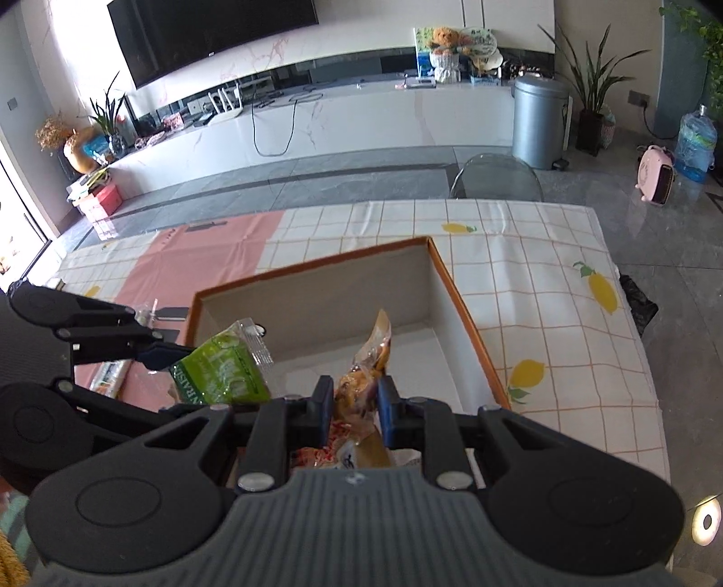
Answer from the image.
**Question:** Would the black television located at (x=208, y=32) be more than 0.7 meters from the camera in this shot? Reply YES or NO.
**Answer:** YES

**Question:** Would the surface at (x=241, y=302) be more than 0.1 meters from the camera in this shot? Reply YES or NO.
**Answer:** YES

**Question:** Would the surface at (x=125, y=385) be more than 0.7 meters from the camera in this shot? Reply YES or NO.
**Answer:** NO

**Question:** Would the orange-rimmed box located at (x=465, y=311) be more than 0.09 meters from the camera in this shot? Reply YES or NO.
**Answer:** YES

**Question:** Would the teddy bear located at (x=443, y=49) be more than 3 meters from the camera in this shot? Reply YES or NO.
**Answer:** NO

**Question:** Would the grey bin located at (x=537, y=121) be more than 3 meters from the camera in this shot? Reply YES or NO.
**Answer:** NO

